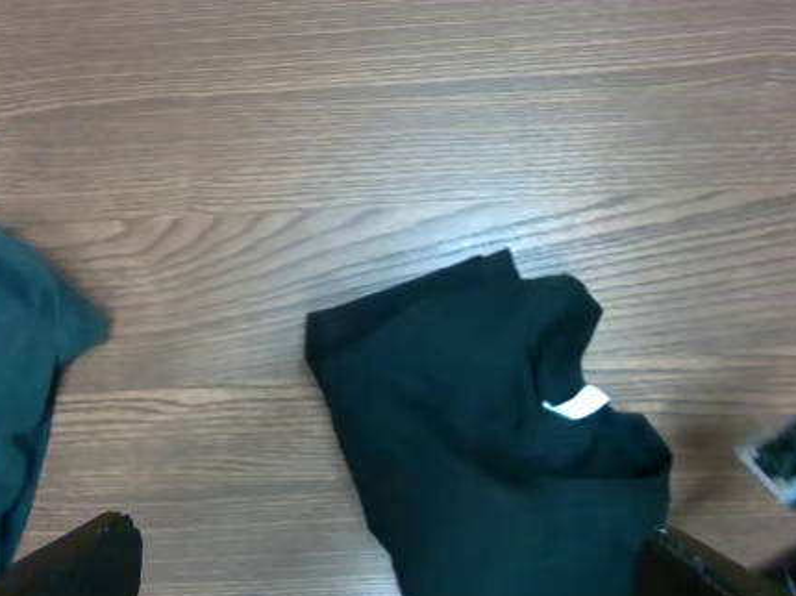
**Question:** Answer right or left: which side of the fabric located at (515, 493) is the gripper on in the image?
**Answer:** Left

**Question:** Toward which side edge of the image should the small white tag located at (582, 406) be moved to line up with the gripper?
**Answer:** Left

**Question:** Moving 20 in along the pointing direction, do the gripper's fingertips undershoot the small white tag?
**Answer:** Nope

